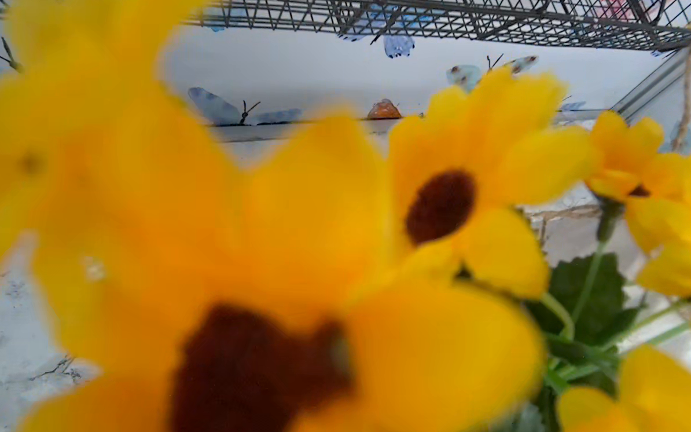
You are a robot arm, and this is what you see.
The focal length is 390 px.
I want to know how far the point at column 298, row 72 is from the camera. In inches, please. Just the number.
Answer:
19.3
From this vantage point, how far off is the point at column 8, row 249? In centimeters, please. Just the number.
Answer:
5.5
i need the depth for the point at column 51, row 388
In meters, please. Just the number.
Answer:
0.373
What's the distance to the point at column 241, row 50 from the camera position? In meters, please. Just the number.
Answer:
0.445
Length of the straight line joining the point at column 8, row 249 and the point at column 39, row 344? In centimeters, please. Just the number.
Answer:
42.0
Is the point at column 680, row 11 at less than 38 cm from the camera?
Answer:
no
